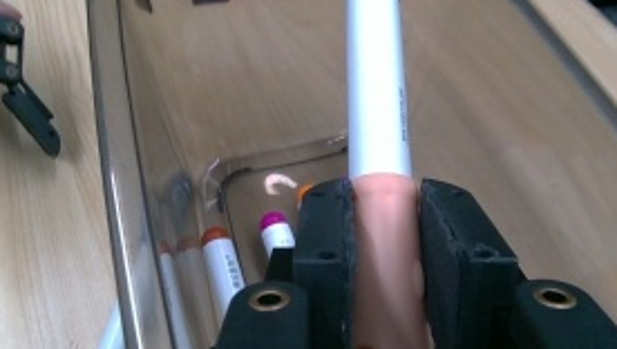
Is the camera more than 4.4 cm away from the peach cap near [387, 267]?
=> yep
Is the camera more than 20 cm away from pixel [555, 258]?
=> yep
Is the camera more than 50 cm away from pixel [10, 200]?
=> nope
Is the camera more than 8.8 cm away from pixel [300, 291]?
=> nope
